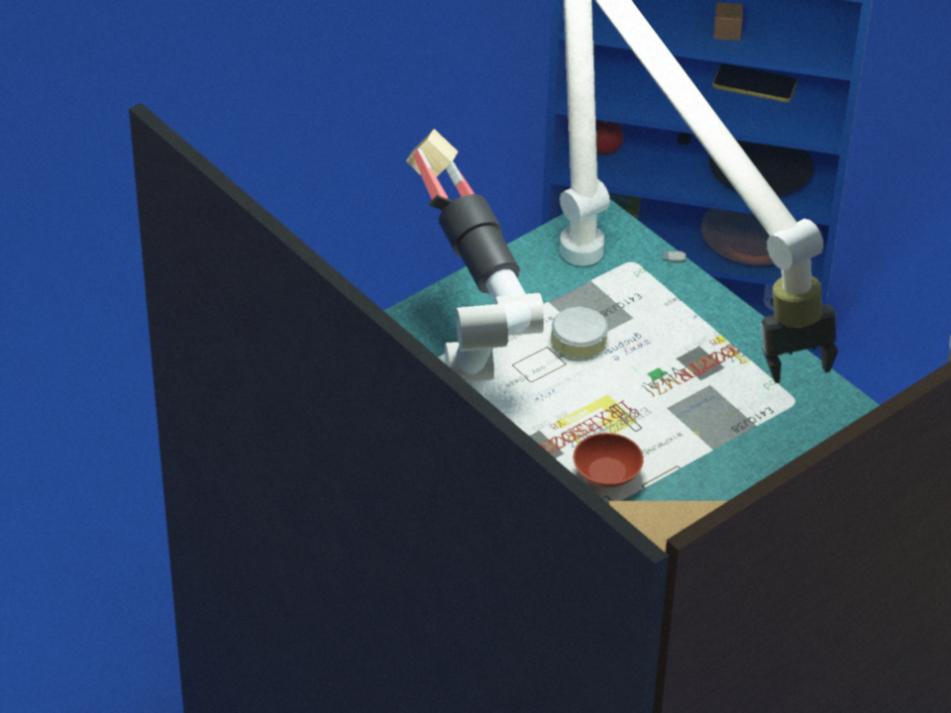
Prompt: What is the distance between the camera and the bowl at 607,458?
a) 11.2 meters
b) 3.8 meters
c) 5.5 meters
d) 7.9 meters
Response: b) 3.8 meters

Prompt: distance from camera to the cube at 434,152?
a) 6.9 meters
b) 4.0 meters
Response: b) 4.0 meters

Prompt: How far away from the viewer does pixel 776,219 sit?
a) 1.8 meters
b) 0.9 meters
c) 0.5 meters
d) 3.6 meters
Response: d) 3.6 meters

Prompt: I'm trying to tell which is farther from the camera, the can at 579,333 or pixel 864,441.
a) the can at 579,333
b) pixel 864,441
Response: a) the can at 579,333

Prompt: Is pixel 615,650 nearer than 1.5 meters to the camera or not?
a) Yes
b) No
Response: b) No

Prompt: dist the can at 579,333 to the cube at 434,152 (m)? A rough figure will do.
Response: 0.3 meters

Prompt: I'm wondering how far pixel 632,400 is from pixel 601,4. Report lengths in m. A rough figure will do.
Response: 0.6 meters

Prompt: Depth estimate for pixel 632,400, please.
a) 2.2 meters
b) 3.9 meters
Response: b) 3.9 meters

